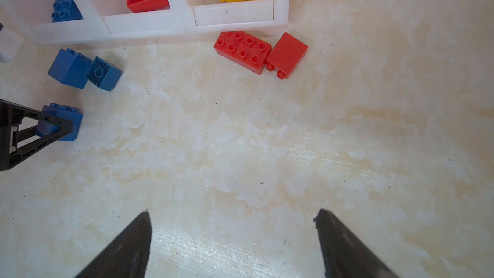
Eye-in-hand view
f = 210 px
After a horizontal mirror of the image, is the blue brick at (69, 69) found to the left or right of the red block at (246, 49)?
=> right
If the blue brick at (69, 69) and the red block at (246, 49) were packed into a tray keeping their left-to-right order from the photo, which end would the red block at (246, 49) go in, left or right?
=> right
If you read the photo like a line of English text, does the blue lego at (104, 75) come after or before the middle?
=> before
Is the blue lego at (104, 75) closer to the left or right edge of the photo?
=> left
